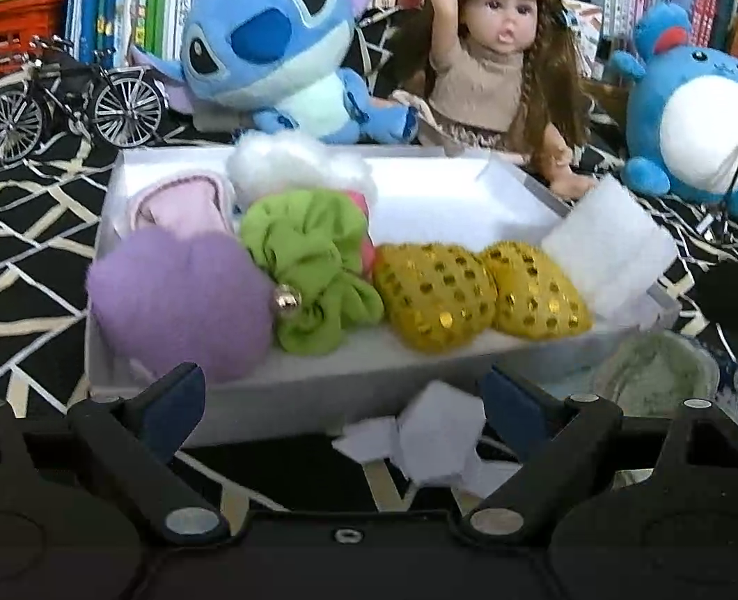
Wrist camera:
Estimate depth: the spot at pixel x=663, y=56. I need it in mm. 489 millimetres
What is the distance between the camera and the spot at pixel x=590, y=303, in mm? 273 millimetres
Distance from camera: which is greater, the spot at pixel x=542, y=64 or the spot at pixel x=28, y=570? the spot at pixel x=542, y=64
Please report the distance between the lens and the spot at pixel x=677, y=106. I need it in mm. 460 millimetres
How far apart are the spot at pixel x=542, y=64 and the spot at pixel x=590, y=303 in real space, point to point, in mm? 281 millimetres
